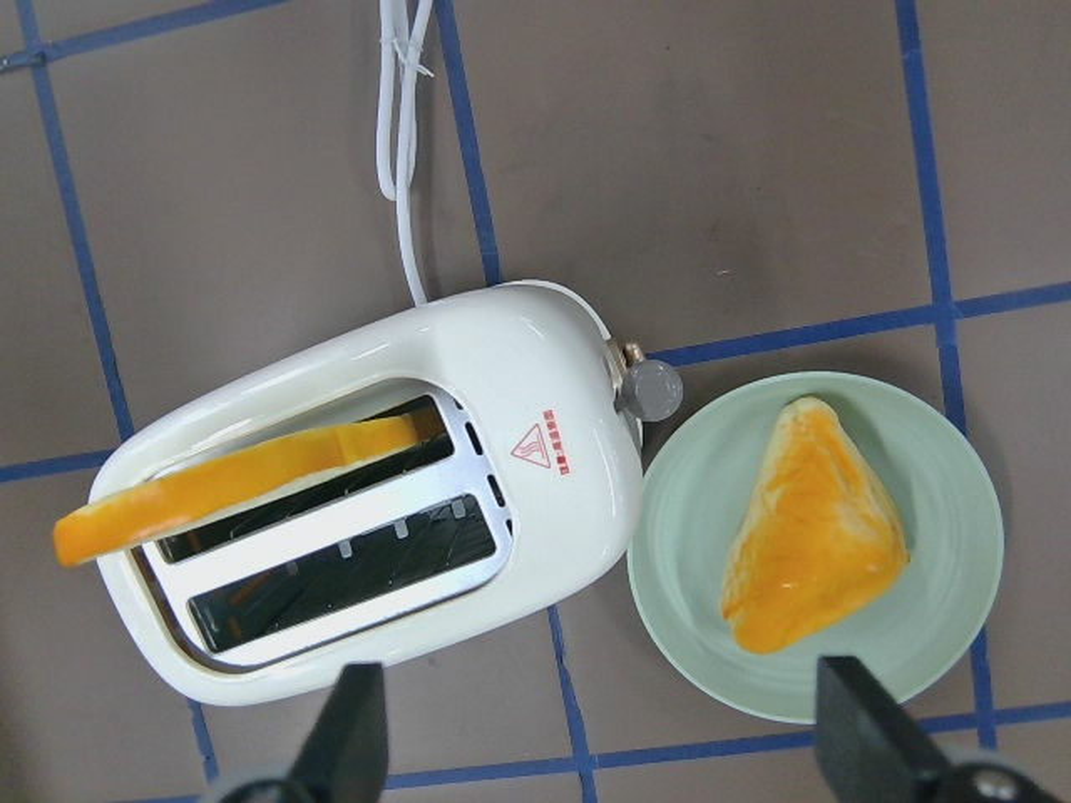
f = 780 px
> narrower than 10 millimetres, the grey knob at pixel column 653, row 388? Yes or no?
No.
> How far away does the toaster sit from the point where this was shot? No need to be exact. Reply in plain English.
The range from the camera to the toaster is 341 millimetres.
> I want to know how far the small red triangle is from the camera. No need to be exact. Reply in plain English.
The photo places the small red triangle at a depth of 288 millimetres.
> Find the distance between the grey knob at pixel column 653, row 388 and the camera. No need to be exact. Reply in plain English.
The depth of the grey knob at pixel column 653, row 388 is 306 millimetres.
